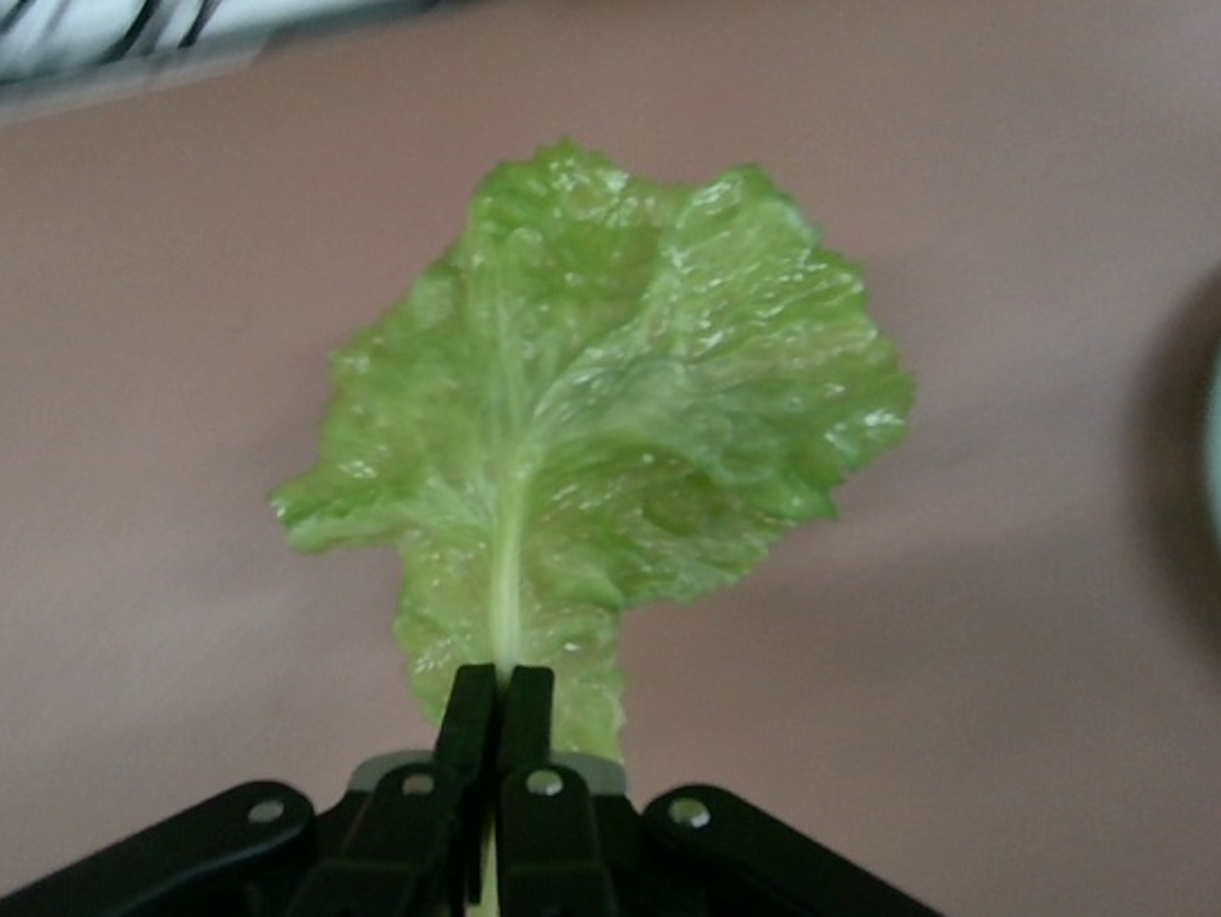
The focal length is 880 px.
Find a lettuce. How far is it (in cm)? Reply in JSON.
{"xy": [609, 435], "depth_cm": 16.7}
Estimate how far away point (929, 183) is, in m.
0.320
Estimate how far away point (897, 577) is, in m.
0.303
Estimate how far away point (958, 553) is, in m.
0.304
